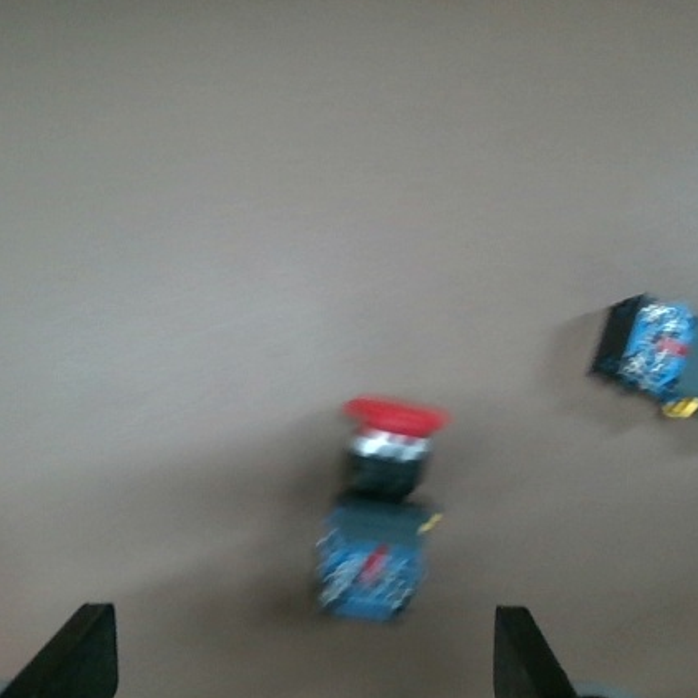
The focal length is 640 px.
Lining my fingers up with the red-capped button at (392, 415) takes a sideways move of 2.7 centimetres to the right.
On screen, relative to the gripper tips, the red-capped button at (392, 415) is higher.
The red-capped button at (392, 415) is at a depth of 24.2 centimetres.
